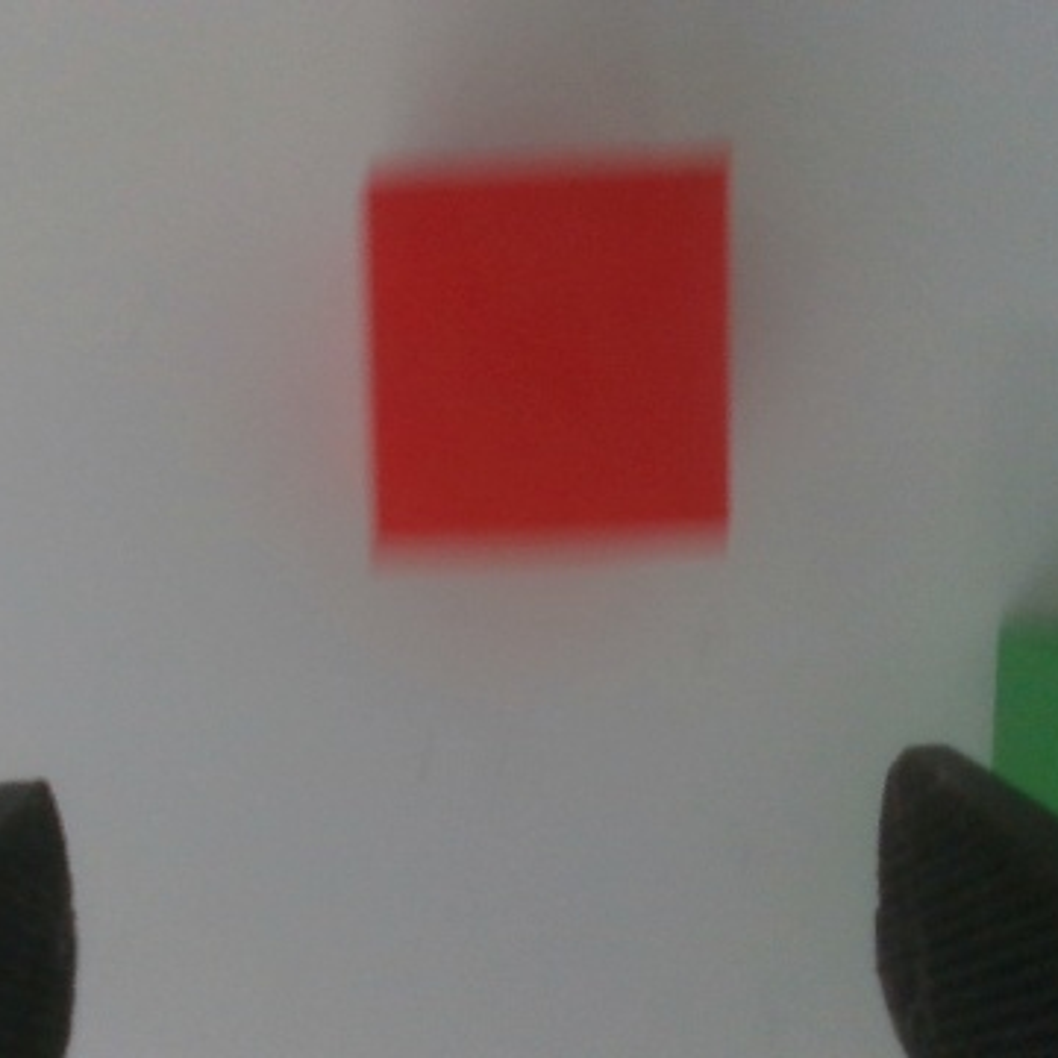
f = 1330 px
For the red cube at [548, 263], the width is 4.8 centimetres.
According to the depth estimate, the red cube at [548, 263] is 17.8 centimetres from the camera.
